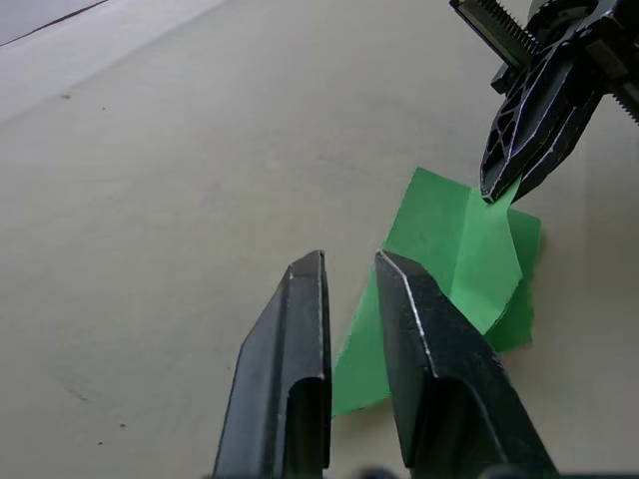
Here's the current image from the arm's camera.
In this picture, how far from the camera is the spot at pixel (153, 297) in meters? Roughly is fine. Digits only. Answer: 0.15
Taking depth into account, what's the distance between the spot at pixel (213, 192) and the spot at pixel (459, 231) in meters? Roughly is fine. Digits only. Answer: 0.12
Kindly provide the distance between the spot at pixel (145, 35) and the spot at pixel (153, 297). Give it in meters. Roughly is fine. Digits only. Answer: 0.18
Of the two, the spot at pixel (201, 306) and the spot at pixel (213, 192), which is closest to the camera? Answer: spot at pixel (201, 306)
